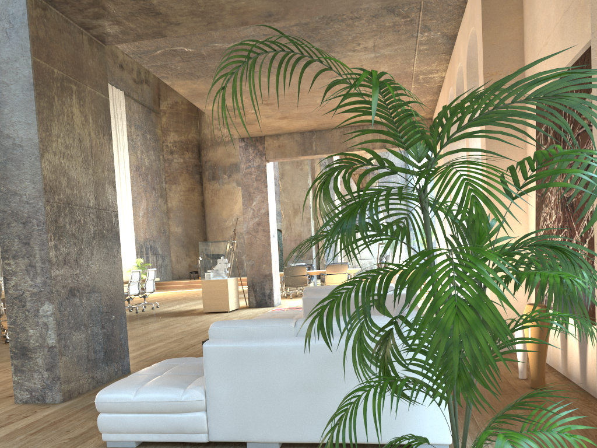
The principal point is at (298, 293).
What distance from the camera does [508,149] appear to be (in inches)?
199

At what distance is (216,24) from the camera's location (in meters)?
4.72

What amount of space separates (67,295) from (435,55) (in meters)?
5.98

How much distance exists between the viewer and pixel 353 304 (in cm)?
602

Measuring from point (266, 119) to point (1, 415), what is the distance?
7763 millimetres

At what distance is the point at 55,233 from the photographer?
13.7ft

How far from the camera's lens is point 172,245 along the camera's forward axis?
26.6 meters

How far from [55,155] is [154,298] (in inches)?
523

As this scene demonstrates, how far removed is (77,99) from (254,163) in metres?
7.16

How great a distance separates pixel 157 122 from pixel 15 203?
23.5 meters

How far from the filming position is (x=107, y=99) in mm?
5055

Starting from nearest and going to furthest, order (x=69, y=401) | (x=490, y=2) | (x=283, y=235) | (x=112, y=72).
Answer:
(x=69, y=401), (x=490, y=2), (x=283, y=235), (x=112, y=72)

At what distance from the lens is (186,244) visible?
26870mm

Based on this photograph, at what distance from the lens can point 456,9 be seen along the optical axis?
5.94m

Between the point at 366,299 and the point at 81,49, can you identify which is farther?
the point at 81,49

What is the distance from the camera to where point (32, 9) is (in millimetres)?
4020

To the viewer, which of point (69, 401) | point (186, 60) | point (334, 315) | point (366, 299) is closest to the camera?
point (366, 299)

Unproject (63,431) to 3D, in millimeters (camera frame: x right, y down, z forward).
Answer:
(-1568, 926, 3423)

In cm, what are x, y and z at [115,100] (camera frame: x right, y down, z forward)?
(-770, -811, 2150)

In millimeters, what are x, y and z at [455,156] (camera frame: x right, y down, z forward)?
(2475, -2152, 8070)

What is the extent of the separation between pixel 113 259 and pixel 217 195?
21.5 meters

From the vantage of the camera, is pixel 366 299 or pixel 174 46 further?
pixel 174 46

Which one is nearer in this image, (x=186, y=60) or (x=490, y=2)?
(x=490, y=2)
